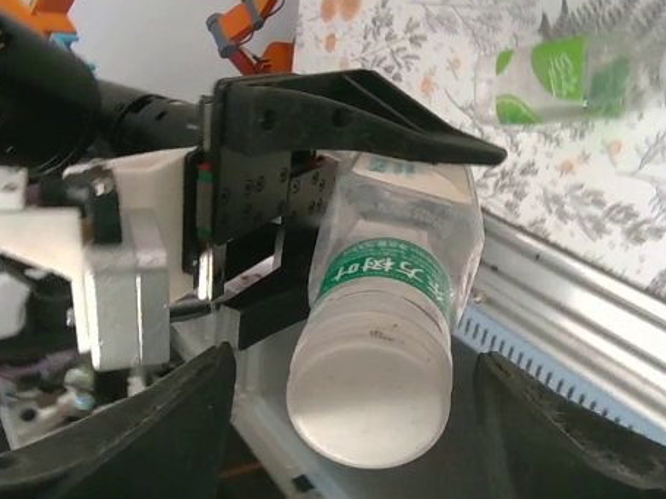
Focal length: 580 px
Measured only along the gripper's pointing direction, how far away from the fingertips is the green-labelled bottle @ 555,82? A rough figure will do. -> 28 cm.
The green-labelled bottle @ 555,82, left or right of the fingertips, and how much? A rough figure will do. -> 13 cm to the right.
